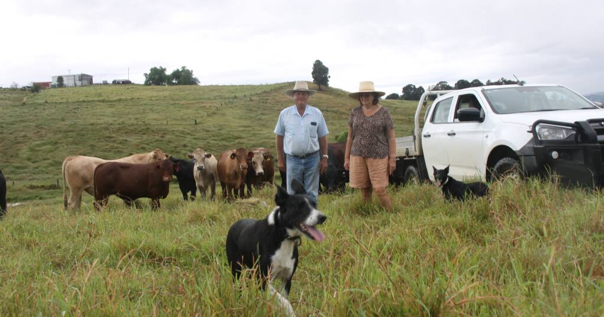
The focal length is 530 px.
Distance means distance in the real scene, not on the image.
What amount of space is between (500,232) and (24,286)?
12.7 ft

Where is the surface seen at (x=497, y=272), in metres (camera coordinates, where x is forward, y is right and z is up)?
(3.64, 1.36, -0.79)

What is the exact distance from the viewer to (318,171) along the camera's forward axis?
7.52 meters

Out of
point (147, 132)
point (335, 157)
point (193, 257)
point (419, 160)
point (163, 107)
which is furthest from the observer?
point (163, 107)

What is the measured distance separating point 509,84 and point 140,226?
5858 millimetres

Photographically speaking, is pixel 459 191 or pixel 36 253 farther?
pixel 459 191

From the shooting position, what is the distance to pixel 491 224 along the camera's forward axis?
5.28m

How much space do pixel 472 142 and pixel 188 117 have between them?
42864 mm

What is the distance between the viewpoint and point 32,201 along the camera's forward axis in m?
17.3

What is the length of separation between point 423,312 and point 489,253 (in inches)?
61.0

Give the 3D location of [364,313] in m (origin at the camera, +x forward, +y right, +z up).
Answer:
(2.58, 0.31, -0.76)

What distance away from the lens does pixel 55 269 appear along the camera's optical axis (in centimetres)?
522

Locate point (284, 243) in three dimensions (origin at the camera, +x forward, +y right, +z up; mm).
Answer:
(3715, -118, -596)

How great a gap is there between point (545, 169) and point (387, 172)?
197 cm

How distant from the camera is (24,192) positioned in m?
19.4

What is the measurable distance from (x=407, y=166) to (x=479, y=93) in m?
3.01

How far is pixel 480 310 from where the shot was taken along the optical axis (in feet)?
8.99

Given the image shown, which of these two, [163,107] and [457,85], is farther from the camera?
[163,107]

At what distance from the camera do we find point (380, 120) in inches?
262

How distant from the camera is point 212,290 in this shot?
3.01 meters

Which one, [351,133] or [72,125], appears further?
[72,125]

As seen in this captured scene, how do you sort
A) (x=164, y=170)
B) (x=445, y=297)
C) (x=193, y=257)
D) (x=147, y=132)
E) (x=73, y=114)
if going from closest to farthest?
(x=445, y=297), (x=193, y=257), (x=164, y=170), (x=147, y=132), (x=73, y=114)

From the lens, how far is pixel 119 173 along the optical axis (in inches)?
451
